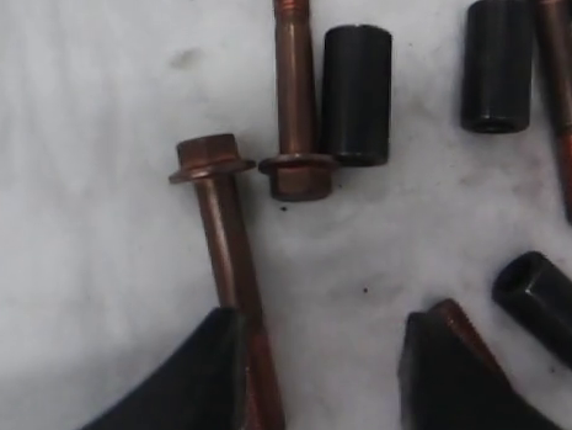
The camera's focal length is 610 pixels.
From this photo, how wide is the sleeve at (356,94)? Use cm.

about 1.8 cm

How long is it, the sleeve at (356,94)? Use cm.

about 3.6 cm

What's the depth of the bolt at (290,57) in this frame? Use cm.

about 15.7 cm

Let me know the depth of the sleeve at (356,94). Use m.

about 0.154 m

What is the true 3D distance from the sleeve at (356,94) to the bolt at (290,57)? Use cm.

about 2.0 cm

